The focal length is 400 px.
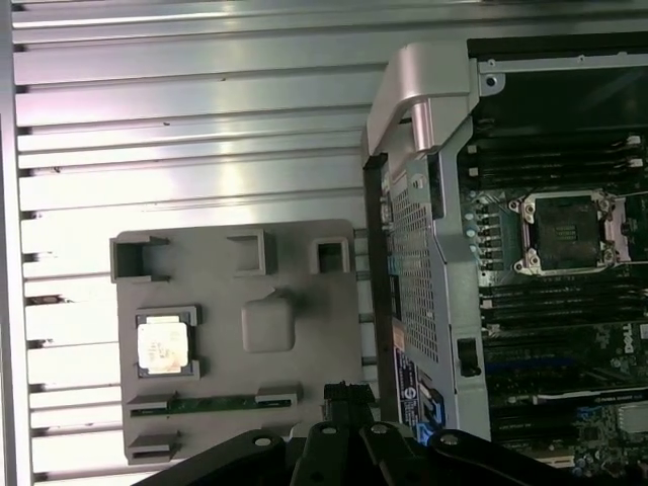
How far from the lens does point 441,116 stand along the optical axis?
21.3 centimetres

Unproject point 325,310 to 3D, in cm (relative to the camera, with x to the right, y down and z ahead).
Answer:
(0.2, 5.7, 36.8)

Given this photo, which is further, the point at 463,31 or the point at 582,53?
the point at 463,31

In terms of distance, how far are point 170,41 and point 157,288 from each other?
0.235m

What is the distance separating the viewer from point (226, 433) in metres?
0.359

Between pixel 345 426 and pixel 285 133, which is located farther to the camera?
pixel 285 133

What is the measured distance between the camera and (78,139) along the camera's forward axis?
0.373m

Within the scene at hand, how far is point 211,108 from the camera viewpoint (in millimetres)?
378

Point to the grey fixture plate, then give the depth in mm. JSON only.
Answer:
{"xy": [305, 305], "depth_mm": 367}

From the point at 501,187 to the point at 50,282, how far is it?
1.392 ft

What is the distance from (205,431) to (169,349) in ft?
0.271

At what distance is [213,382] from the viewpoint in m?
0.361

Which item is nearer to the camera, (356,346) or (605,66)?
(605,66)

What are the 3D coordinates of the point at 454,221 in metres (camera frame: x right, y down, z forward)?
(0.073, -0.015, 0.223)

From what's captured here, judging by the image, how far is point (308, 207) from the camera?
37.6 cm

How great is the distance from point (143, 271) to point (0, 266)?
0.440 feet

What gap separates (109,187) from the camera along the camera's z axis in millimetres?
371

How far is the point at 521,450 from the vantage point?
354mm
